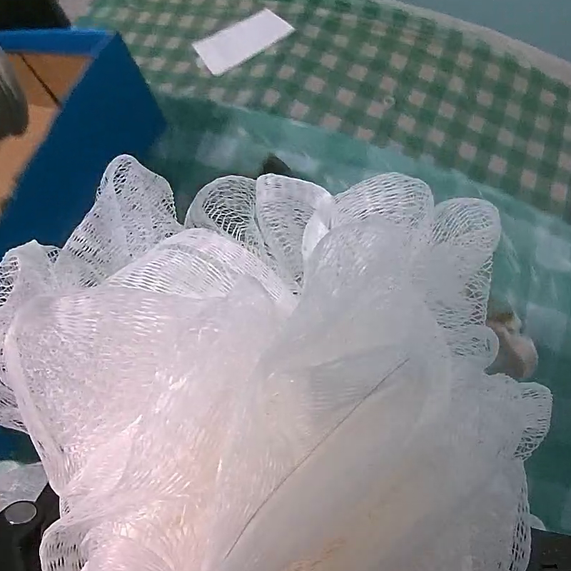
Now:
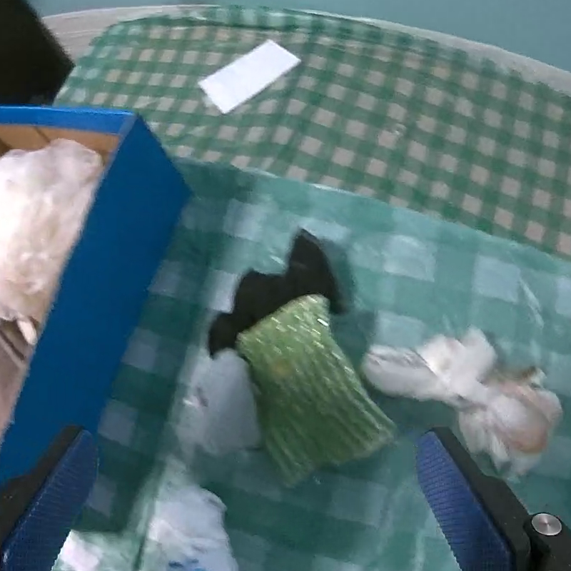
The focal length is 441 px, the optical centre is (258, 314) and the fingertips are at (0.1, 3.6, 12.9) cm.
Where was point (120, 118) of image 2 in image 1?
[97, 37]
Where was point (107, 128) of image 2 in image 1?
[83, 47]
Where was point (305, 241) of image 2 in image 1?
[275, 166]
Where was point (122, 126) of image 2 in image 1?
[98, 44]
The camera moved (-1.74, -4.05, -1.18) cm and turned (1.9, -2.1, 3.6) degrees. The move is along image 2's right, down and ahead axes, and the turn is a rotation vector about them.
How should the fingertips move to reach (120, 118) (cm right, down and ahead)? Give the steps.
Match in image 1: (97, 37)
Lens distortion: too large to triangulate
Depth ≈ 26.1 cm
Right of the camera ≈ -9.1 cm
Down from the camera ≈ -12.9 cm
From the fingertips = (right, down, depth) - fingertips = (-9.1, -12.9, 26.1) - (0.1, 3.6, 12.9) = (-9.2, -16.5, 13.2) cm
Between the fingers? no
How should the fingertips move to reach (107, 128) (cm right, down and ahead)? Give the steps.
Match in image 1: (83, 47)
Lens distortion: too large to triangulate
Depth ≈ 27.7 cm
Right of the camera ≈ -10.6 cm
Down from the camera ≈ -13.0 cm
From the fingertips = (right, down, depth) - fingertips = (-10.6, -13.0, 27.7) - (0.1, 3.6, 12.9) = (-10.7, -16.6, 14.8) cm
Between the fingers? no
